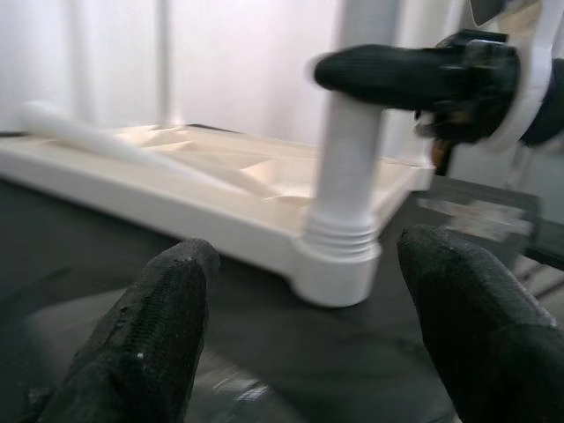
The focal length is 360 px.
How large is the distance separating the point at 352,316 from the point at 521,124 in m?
0.17

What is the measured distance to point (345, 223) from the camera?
0.844 ft

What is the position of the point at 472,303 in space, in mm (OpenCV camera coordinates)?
(34, 17, 66)

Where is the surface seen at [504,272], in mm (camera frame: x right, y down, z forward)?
(42, 12, 68)

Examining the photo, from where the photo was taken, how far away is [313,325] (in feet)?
0.83

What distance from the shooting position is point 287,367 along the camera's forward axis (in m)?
0.21

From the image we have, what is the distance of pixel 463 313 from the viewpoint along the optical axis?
6.8 cm

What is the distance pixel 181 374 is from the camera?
0.235 feet

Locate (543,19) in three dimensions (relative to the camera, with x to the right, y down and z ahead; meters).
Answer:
(0.144, -0.107, 0.200)

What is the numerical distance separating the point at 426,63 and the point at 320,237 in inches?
5.23

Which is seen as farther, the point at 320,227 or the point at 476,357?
the point at 320,227

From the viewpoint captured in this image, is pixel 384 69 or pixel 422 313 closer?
pixel 422 313

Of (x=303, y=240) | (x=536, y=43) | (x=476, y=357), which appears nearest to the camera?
(x=476, y=357)

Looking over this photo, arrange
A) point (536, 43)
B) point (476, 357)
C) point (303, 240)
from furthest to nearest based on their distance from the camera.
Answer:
point (303, 240) → point (536, 43) → point (476, 357)

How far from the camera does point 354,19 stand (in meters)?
0.22

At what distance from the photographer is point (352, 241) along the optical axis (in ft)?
0.85

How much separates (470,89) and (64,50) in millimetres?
816

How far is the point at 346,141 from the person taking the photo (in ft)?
0.78

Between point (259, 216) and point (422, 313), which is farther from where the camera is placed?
point (259, 216)

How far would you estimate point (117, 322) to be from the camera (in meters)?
0.06

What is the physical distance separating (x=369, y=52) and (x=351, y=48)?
1.2 cm

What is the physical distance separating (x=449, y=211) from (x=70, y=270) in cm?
46.0
